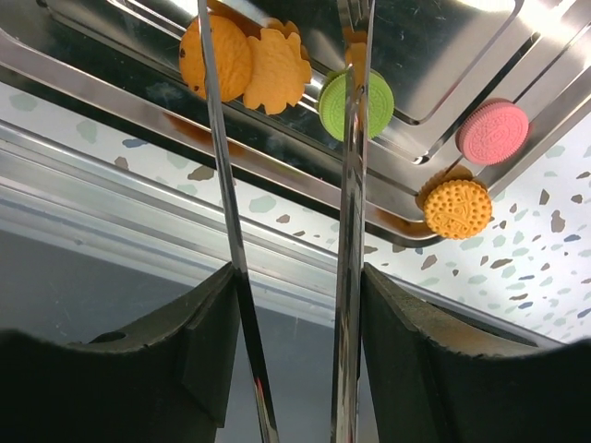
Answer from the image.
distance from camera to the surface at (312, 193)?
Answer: Approximately 262 millimetres.
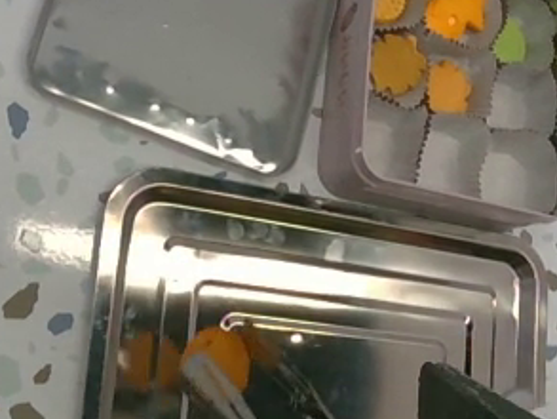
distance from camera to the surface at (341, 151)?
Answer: Approximately 497 millimetres.
